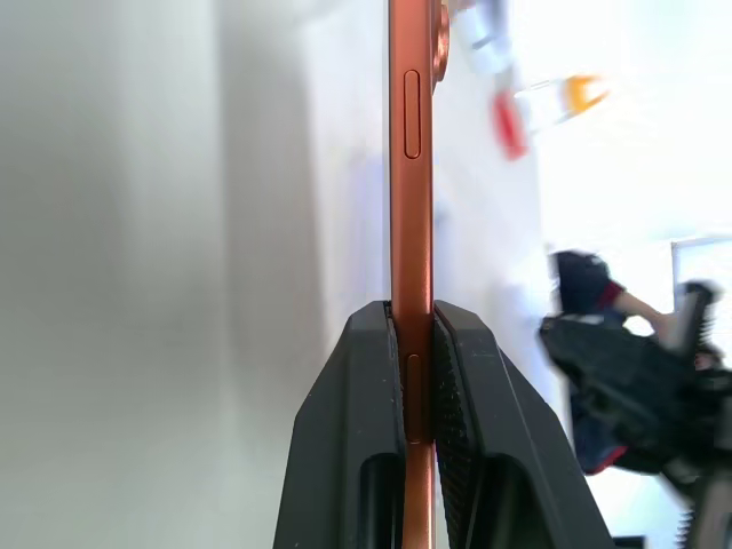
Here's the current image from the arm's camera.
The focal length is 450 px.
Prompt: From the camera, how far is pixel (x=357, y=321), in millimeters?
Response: 83 millimeters

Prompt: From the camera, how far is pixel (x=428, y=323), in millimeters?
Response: 86 millimeters

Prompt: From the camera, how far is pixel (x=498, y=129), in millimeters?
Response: 586 millimeters

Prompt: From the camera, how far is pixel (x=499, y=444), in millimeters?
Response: 59 millimeters

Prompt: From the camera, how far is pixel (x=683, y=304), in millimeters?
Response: 189 millimeters

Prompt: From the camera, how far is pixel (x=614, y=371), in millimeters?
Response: 151 millimeters

